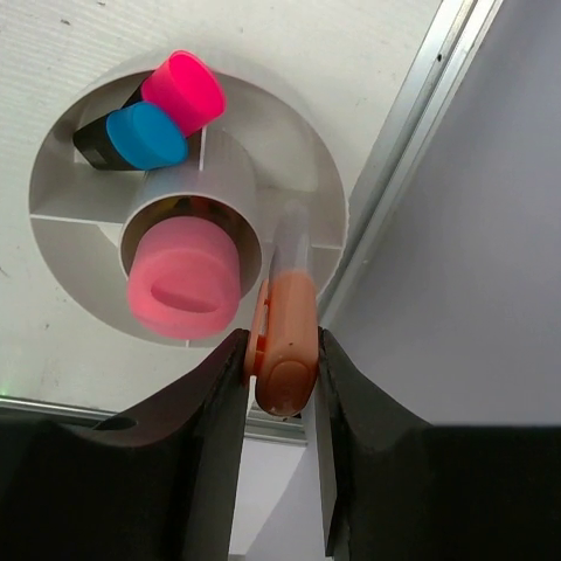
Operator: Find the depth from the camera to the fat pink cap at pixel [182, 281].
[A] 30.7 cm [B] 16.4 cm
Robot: [B] 16.4 cm
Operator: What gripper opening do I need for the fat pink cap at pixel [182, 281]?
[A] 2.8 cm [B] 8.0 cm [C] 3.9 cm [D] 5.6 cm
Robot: [C] 3.9 cm
